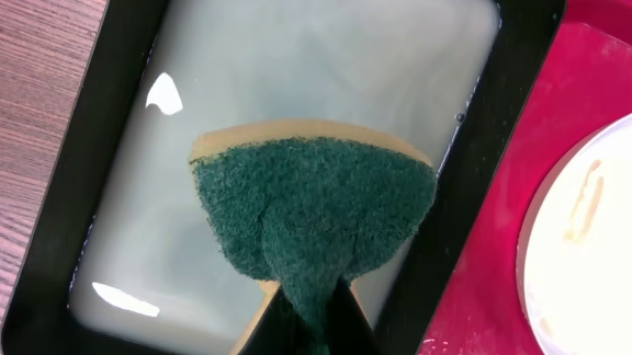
distance camera to the surface at <618, 295>: 23 centimetres.
the black-rimmed tray seen at <106, 138> distance to camera: 17 centimetres.
distance from camera to the red tray seen at <611, 93>: 21 centimetres.
distance from the red tray seen at <611, 93> to the surface at <438, 64>: 11 centimetres.
the green sponge seen at <315, 208> depth value: 8 centimetres.
the green sponge seen at <315, 208> to the black-rimmed tray seen at <106, 138> straight line: 14 centimetres.
the surface at <331, 218> camera depth: 8 centimetres.
